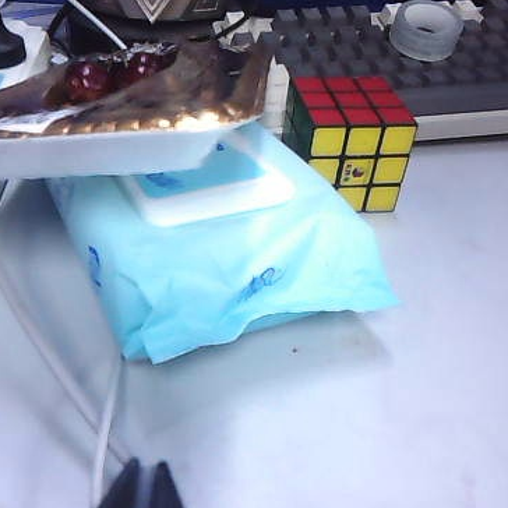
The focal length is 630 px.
> How far must you still advance to be level with the light-blue tissue pack located at column 183, row 288? (Unit: inches) A rough figure will do. Tell me briefly.
5 inches or so.
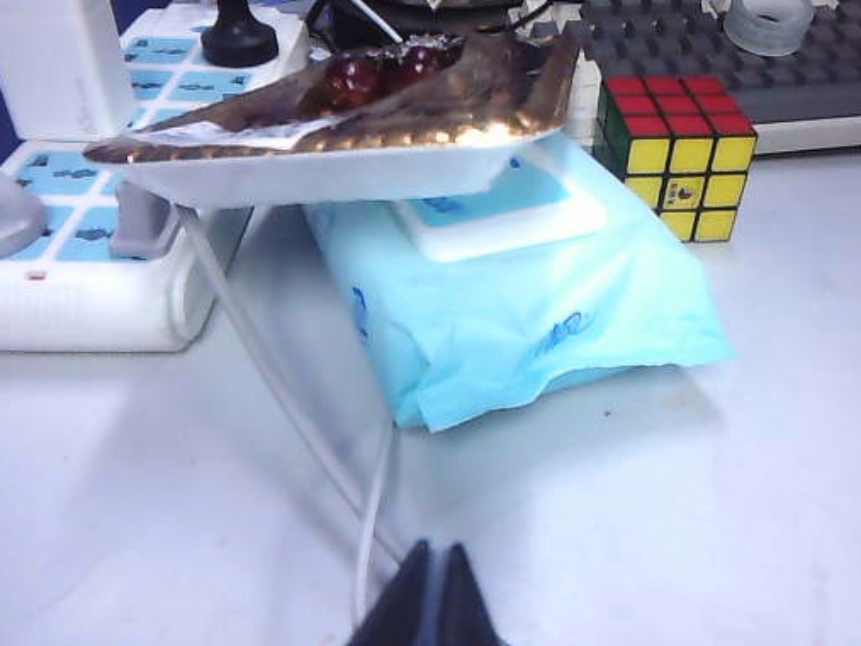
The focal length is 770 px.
> How far must you still advance to be level with the light-blue tissue pack located at column 471, row 339? (Unit: inches) A rough figure will do. Tell me briefly.
5 inches or so.
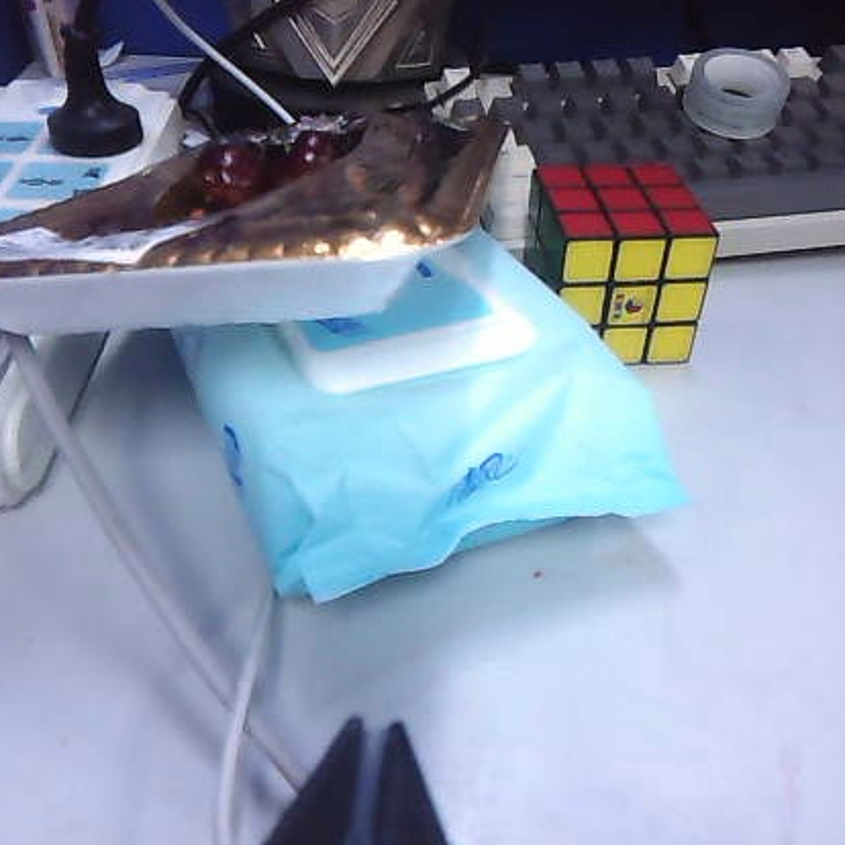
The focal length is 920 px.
> How far must you still advance to be level with the light-blue tissue pack located at column 368, row 486? (Unit: inches) A rough figure will do. Tell me briefly.
5 inches or so.
